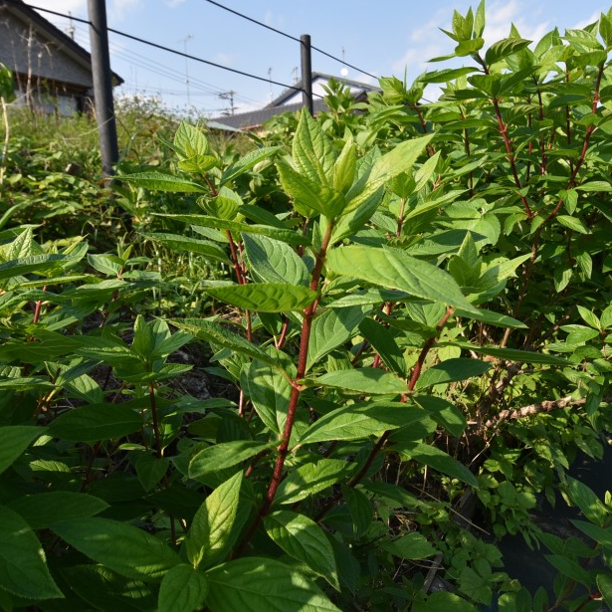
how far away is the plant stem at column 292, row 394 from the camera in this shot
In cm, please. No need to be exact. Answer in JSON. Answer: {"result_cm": 58}
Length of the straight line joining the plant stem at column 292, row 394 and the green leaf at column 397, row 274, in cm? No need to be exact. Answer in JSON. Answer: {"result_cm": 17}
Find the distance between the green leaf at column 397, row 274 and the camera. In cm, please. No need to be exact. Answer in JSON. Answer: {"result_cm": 48}
